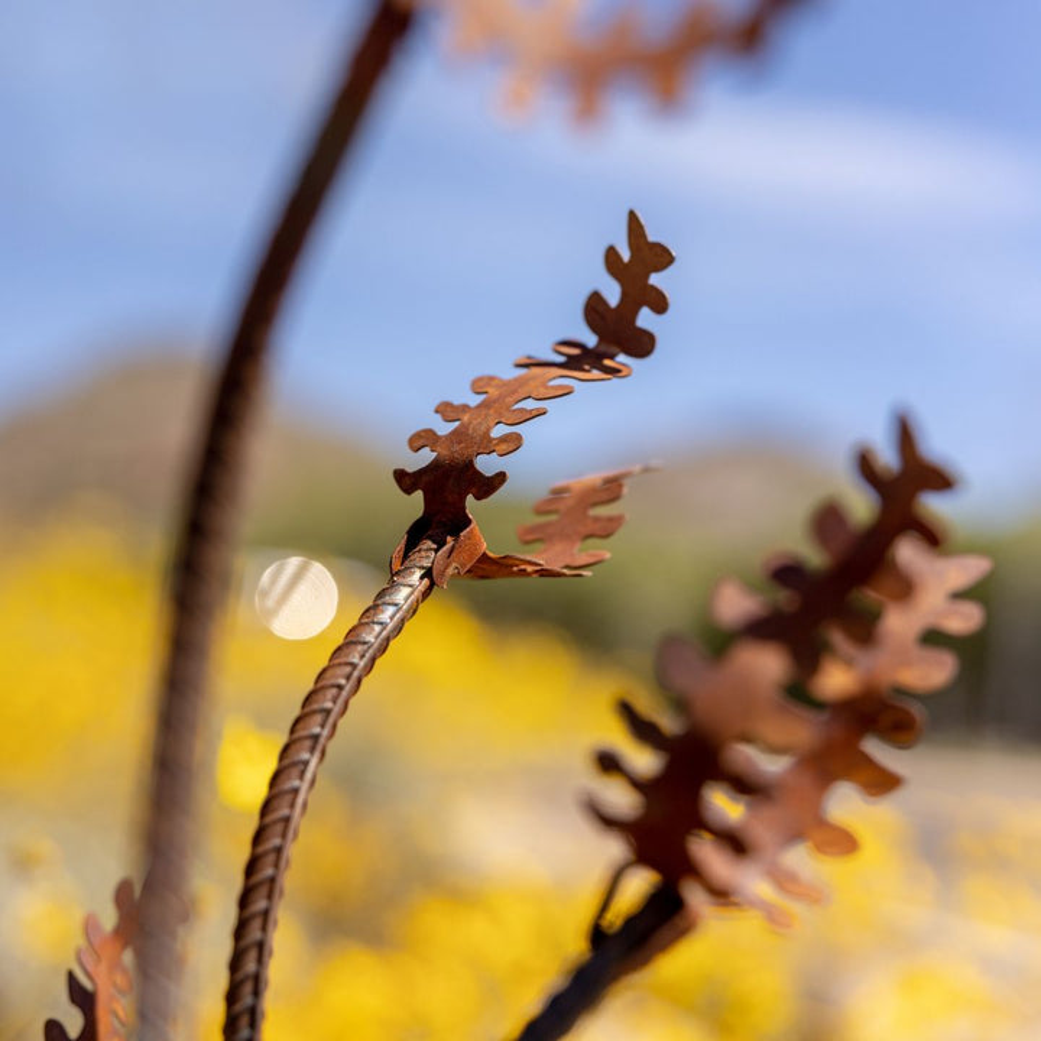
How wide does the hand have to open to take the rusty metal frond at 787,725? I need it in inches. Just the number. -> 3.6
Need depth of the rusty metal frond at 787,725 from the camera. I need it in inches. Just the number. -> 25.8
